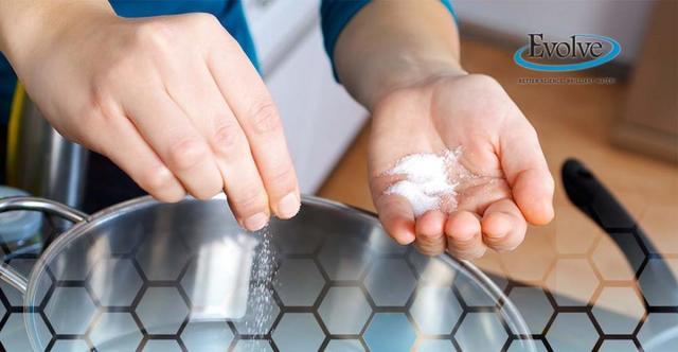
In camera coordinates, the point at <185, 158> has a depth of 24.5 inches.
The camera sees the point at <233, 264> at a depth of 29.0 inches.
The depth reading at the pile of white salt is 29.2 inches.
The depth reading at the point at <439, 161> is 30.2 inches.
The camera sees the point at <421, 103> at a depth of 30.7 inches.
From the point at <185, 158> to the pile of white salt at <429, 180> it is 6.9 inches.
